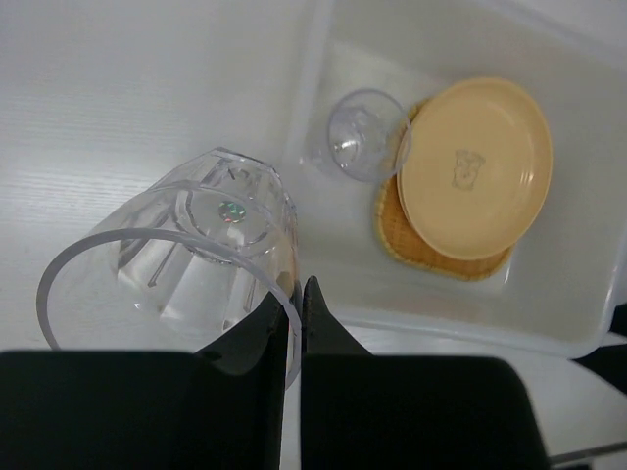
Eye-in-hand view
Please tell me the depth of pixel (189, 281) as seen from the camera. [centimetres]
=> 22.0 centimetres
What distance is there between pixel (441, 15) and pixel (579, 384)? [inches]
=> 22.9 inches
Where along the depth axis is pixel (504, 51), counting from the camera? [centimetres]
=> 38.4 centimetres
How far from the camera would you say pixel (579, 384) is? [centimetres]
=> 59.8 centimetres
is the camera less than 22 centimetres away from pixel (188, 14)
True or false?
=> False
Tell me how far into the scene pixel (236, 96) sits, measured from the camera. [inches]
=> 15.7 inches
